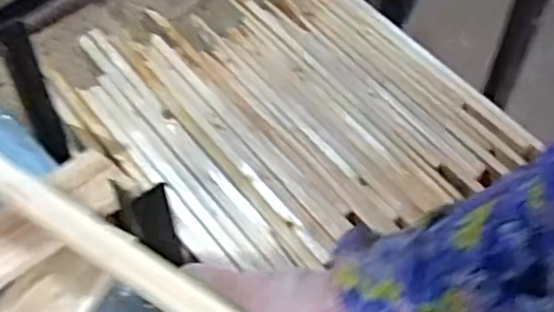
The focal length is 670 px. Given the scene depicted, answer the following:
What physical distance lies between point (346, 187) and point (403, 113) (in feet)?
0.543

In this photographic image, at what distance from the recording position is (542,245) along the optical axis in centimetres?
41.6

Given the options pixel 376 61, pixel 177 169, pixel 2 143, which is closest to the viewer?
pixel 2 143

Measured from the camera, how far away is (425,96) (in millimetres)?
1009

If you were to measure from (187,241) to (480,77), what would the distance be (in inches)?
54.79

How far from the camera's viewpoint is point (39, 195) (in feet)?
1.873

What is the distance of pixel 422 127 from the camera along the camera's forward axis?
38.67 inches

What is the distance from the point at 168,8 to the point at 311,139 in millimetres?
1036

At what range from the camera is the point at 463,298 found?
1.472 ft

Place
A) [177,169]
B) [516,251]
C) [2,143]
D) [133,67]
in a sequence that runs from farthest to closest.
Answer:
[133,67] > [177,169] > [2,143] > [516,251]

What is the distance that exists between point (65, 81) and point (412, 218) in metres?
0.498

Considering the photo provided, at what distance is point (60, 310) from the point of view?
62.3cm

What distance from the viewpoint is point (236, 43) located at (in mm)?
1069

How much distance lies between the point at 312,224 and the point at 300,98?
0.278 m

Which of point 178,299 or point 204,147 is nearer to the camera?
point 178,299

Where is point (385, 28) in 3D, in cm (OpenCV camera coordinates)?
(17.6, -20.5, 109.6)

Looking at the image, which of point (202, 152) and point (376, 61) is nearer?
point (202, 152)

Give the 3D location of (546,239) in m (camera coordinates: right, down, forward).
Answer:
(0.170, 0.053, 0.411)

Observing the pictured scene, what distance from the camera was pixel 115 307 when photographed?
62.8cm

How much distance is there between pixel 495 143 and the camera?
95.2 centimetres

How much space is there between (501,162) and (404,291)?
53.0cm

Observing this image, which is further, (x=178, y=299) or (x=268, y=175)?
(x=268, y=175)

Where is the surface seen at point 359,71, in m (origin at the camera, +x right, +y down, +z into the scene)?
(0.130, -0.130, 1.050)
